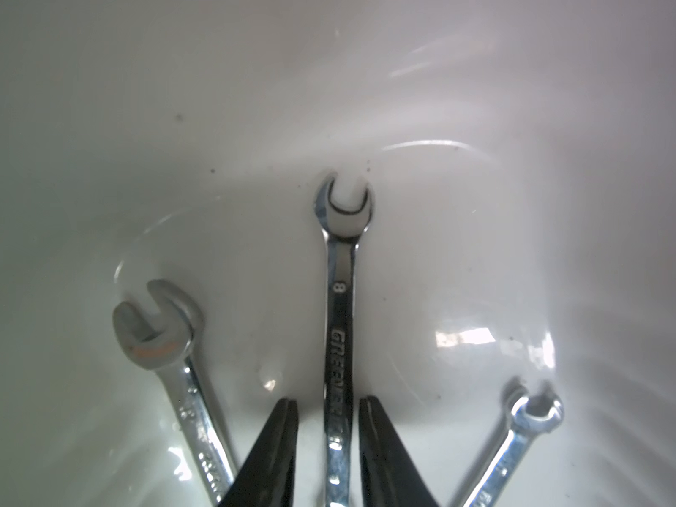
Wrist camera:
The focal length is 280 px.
What's the camera depth reading for the larger wrench located at (173, 351)?
8.5 centimeters
What distance separates point (527, 279) from the camera?
7.8 centimeters
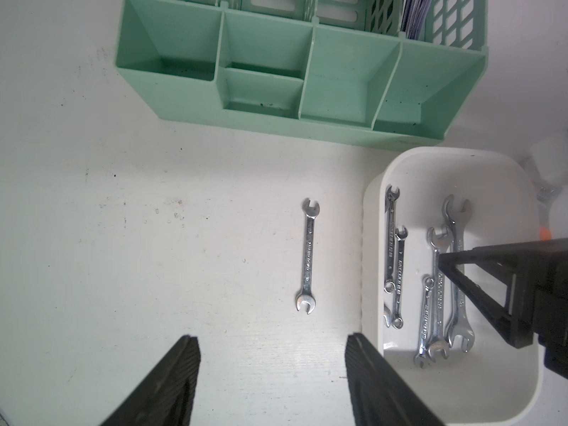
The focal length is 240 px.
What's the camera depth reading for point (76, 188)?
26.2 centimeters
What distance separates the bench located at (85, 220) from the camera?
26.1 centimeters
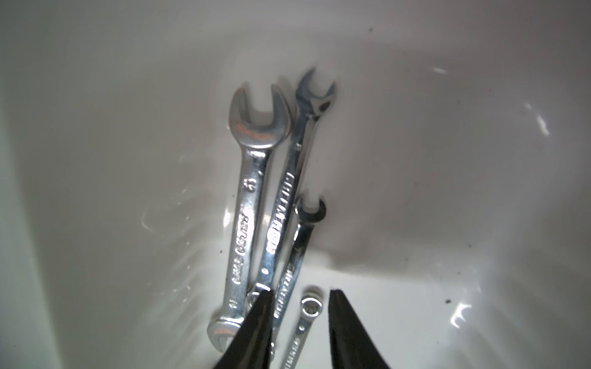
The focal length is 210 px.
What's the camera depth reading for the broad open-ended wrench located at (247, 204)?
10.2 centimeters
What distance separates the long combination wrench located at (289, 178) from the camera?
9.6 centimeters
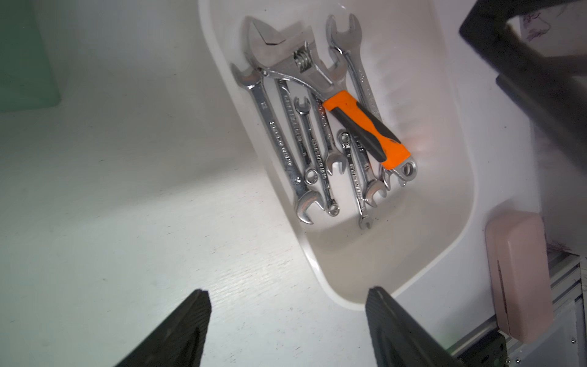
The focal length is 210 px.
What's the camera depth reading for the table located at (127, 207)?
15.6 centimeters
What distance separates point (280, 241) from the camera?
19.3 centimeters
